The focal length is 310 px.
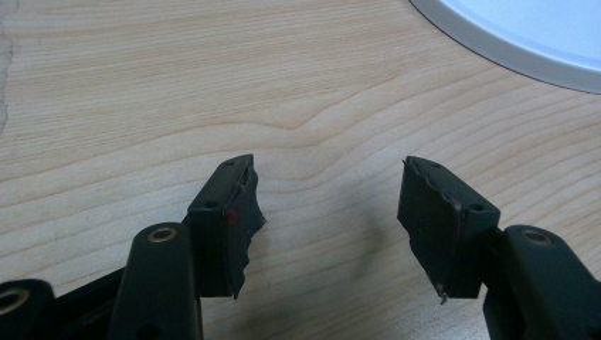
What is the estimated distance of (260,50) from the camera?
0.159m

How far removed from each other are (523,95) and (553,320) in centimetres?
14.3

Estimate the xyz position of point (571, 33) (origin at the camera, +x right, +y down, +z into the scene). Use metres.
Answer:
(0.140, -0.071, 0.158)

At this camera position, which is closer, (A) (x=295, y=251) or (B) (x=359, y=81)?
(A) (x=295, y=251)

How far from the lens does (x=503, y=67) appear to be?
161mm

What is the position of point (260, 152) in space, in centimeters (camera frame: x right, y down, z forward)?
(-1.7, -0.8, 13.1)

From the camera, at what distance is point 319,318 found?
0.102 meters

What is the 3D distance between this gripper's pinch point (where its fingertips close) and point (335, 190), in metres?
0.015

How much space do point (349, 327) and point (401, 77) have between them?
11.8 centimetres

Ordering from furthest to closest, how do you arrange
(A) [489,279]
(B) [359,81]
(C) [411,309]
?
(B) [359,81]
(C) [411,309]
(A) [489,279]

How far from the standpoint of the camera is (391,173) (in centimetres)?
12.9

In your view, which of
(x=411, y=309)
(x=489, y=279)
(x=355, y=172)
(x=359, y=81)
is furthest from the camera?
(x=359, y=81)

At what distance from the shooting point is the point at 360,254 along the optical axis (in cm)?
11.3

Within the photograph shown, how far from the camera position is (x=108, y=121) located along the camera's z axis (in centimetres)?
13.4

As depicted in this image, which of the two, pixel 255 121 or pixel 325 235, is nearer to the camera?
pixel 325 235

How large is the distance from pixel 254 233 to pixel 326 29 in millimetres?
120

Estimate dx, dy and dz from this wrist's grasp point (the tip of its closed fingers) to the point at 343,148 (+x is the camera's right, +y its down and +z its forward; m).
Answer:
(0.009, -0.012, 0.022)

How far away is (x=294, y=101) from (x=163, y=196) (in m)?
0.070

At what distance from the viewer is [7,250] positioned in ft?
0.353

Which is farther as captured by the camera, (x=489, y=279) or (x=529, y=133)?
(x=529, y=133)

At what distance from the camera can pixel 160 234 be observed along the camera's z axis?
0.069m

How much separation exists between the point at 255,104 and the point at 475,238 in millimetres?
105

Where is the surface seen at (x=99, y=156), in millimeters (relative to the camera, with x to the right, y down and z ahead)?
(-83, -6, 126)

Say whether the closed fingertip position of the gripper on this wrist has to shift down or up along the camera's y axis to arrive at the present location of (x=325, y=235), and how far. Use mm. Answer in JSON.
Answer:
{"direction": "down", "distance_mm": 23}

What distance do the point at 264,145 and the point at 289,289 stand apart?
2.34 inches

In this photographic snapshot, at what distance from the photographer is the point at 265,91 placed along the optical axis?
0.146 metres

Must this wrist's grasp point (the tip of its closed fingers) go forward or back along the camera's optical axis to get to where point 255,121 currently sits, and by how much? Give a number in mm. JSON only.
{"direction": "forward", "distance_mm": 26}
